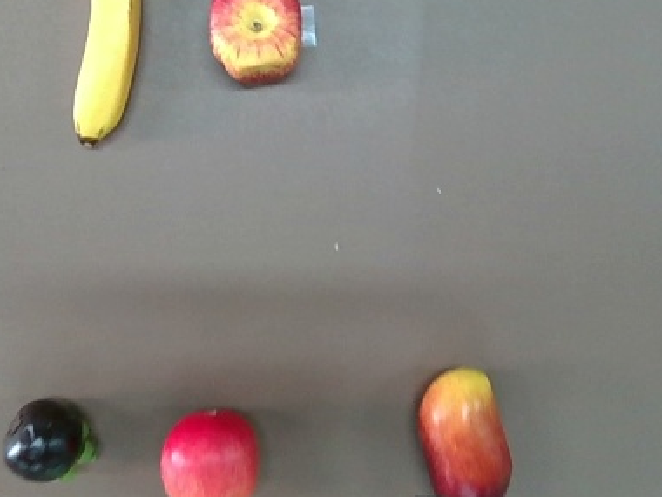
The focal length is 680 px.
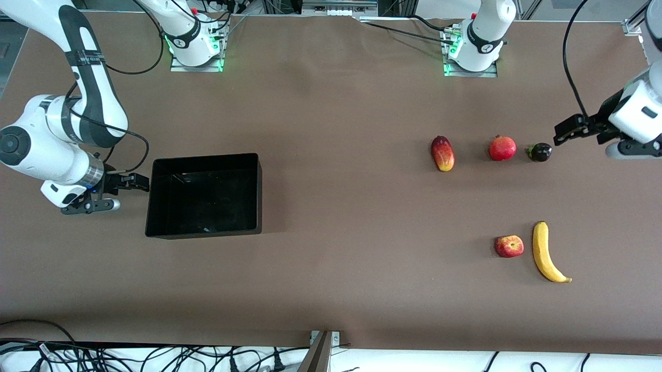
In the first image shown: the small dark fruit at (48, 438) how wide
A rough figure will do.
0.07m.

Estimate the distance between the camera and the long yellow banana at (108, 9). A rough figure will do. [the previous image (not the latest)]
0.47m.

